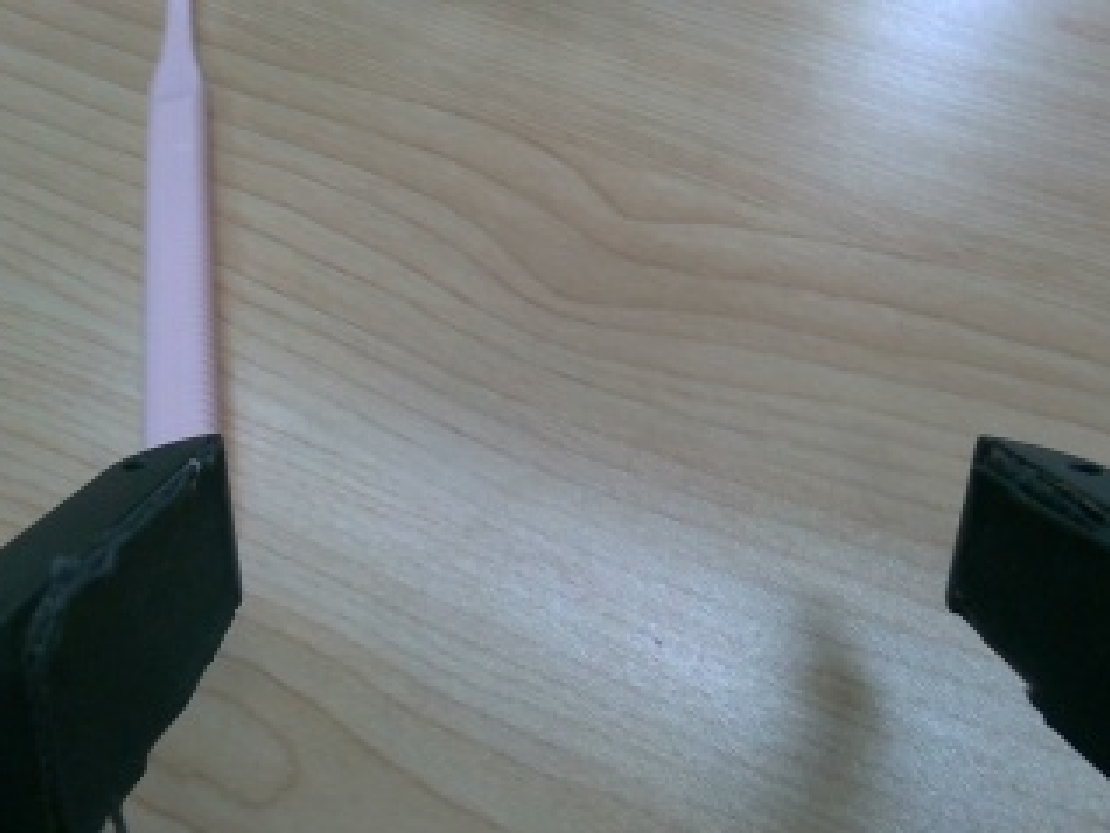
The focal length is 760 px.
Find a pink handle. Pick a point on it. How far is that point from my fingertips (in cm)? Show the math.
Where the fingertips would meet: at (584, 463), depth ≈ 11.2 cm
Pink handle: at (180, 264), depth ≈ 14.9 cm
Forward = object depth − fingertip depth = 14.9 − 11.2 = 3.7 cm
Right of the fingertips ≈ -7.6 cm
Down from the fingertips ≈ -3.7 cm
Distance = √(forward² + right² + down²) = √(3.7² + (-7.6)² + (-3.7)²) = 9.2 cm
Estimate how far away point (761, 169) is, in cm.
16.4
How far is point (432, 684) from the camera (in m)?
0.113
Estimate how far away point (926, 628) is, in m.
0.116
